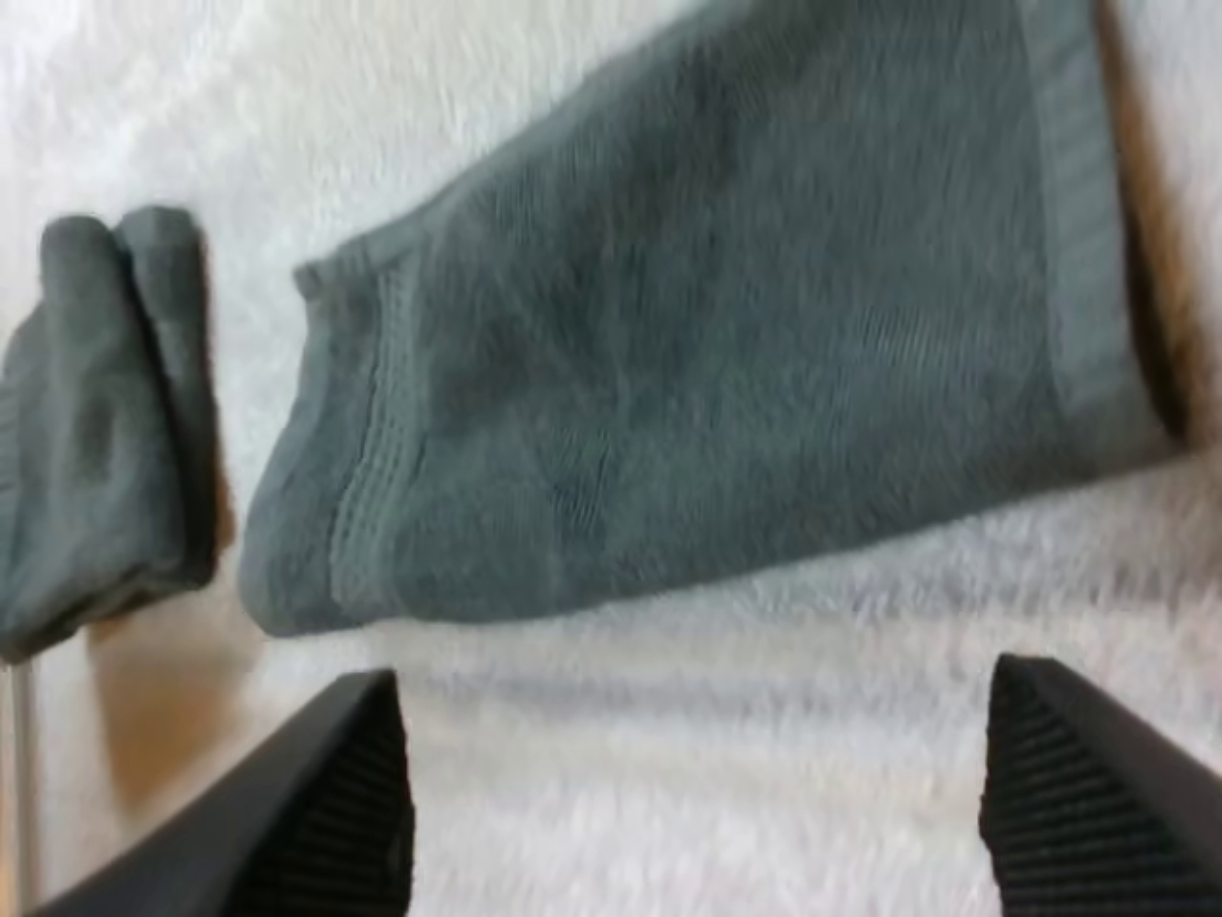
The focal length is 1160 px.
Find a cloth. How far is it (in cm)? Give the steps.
Pixel: (107, 440)
Endpoints: (107, 230), (107, 616)
Apparent size = 616 - 230 = 386 px
Real size ≈ 16.8 cm
Depth = focal length * real size / apparent size = 1160 * 16.8 / 386 = 50.5 cm
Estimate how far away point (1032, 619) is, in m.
0.248
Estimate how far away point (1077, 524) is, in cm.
24.1
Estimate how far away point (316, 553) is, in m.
0.389
